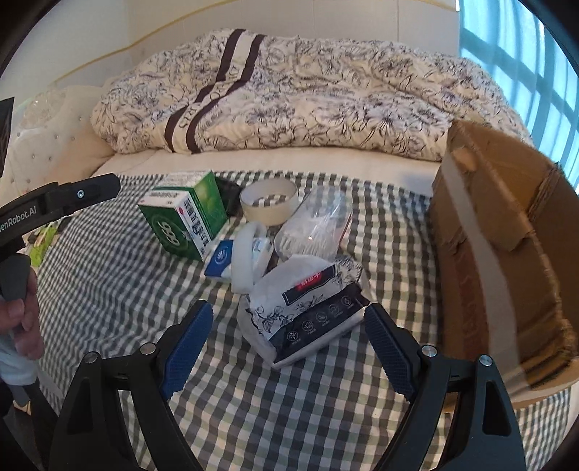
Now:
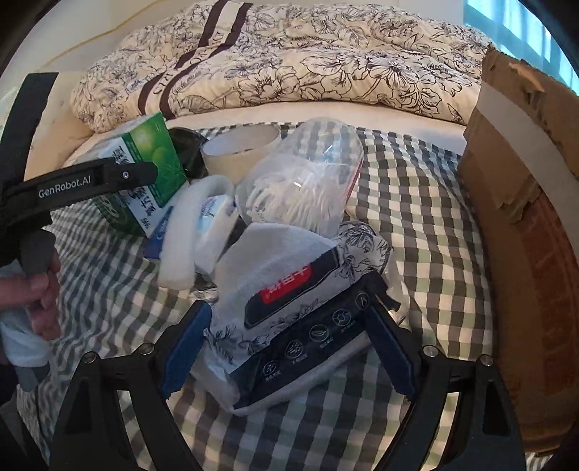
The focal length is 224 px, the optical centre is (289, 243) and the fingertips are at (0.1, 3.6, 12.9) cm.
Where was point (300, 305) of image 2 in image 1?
[312, 297]
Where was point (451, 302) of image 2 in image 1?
[406, 305]
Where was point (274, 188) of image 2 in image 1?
[295, 235]
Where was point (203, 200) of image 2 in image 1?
[252, 240]
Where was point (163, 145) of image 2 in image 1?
[214, 194]
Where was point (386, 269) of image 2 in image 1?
[360, 280]
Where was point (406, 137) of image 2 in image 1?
[389, 187]
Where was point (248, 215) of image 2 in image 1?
[280, 251]
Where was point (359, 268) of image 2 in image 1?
[345, 280]
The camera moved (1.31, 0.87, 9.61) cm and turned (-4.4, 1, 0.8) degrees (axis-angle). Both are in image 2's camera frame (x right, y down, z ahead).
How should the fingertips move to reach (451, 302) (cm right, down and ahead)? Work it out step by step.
In image 1: (406, 305)
Lens distortion: too large to triangulate
Estimated depth: about 11.5 cm
Right of the camera: about 10.7 cm
Down from the camera: about 3.9 cm
From the fingertips = (right, down, depth) - fingertips = (10.7, 3.9, 11.5) - (0.1, 3.6, 12.9) = (10.6, 0.3, -1.4) cm
Is that point where the fingertips would close? no
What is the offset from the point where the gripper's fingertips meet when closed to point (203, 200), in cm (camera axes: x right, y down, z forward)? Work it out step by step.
In image 1: (252, 240)
Lens distortion: too large to triangulate
Estimated depth: about 13.6 cm
Right of the camera: about -5.5 cm
Down from the camera: about -2.8 cm
From the fingertips = (right, down, depth) - fingertips = (-5.5, -2.8, 13.6) - (0.1, 3.6, 12.9) = (-5.6, -6.4, 0.7) cm
Is that point where the fingertips would close? no
